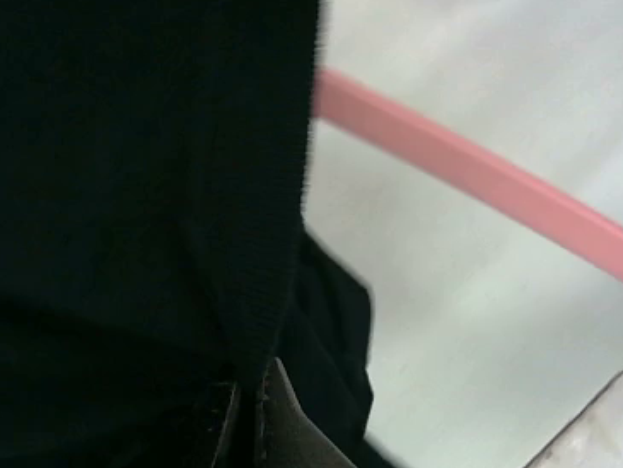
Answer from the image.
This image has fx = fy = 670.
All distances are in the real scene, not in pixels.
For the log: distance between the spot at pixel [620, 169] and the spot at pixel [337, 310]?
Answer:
245 millimeters or so.
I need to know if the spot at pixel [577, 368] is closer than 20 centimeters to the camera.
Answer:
no
